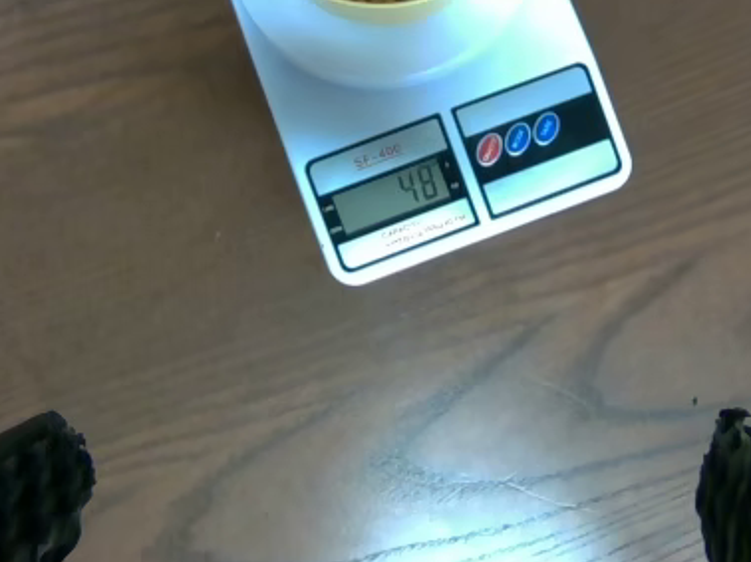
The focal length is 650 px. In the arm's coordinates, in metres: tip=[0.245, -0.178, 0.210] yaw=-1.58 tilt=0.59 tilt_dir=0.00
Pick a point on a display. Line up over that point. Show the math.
Display: pixel (410, 187)
Spot straight below the gripper: (397, 368)
Offset right in the picture ~ 0.004 m
Offset up in the picture ~ 0.085 m
Picture right, in the arm's axes = (cos(yaw), sin(yaw)) = (cos(-1.58), sin(-1.58)) = (-0.009, -1.000)
Picture up, in the arm's axes = (-sin(yaw), cos(yaw)) = (1.000, -0.009)
Move = offset right * picture right + offset up * picture up = 0.004 * (-0.009, -1.000) + 0.085 * (1.000, -0.009) = (0.085, -0.005) m
Target = tip + move = (0.245, -0.178) + (0.085, -0.005) = (0.330, -0.183) m
Length of the move = sqrt(0.085**2 + (-0.005)**2) = 0.085 m
Lined up before moving (within 0.02 m)? 0.085 >= 0.02, so no
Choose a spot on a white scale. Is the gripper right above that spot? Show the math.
White scale: pixel (446, 116)
Spot straight below the gripper: (397, 368)
Offset right in the picture ~ 0.021 m
Offset up in the picture ~ 0.118 m
Picture right, in the arm's axes = (cos(yaw), sin(yaw)) = (cos(-1.58), sin(-1.58)) = (-0.009, -1.000)
Picture up, in the arm's axes = (-sin(yaw), cos(yaw)) = (1.000, -0.009)
Move = offset right * picture right + offset up * picture up = 0.021 * (-0.009, -1.000) + 0.118 * (1.000, -0.009) = (0.118, -0.022) m
Target = tip + move = (0.245, -0.178) + (0.118, -0.022) = (0.363, -0.200) m
Length of the move = sqrt(0.118**2 + (-0.022)**2) = 0.120 m
Lined up (within 0.02 m)? 0.120 >= 0.02, so no
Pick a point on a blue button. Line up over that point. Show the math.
Blue button: pixel (547, 124)
Spot straight below the gripper: (397, 368)
Offset right in the picture ~ 0.069 m
Offset up in the picture ~ 0.116 m
Picture right, in the arm's axes = (cos(yaw), sin(yaw)) = (cos(-1.58), sin(-1.58)) = (-0.009, -1.000)
Picture up, in the arm's axes = (-sin(yaw), cos(yaw)) = (1.000, -0.009)
Move = offset right * picture right + offset up * picture up = 0.069 * (-0.009, -1.000) + 0.116 * (1.000, -0.009) = (0.115, -0.070) m
Target = tip + move = (0.245, -0.178) + (0.115, -0.070) = (0.360, -0.248) m
Length of the move = sqrt(0.115**2 + (-0.070)**2) = 0.135 m
Lined up before moving (within 0.02 m)? 0.135 >= 0.02, so no
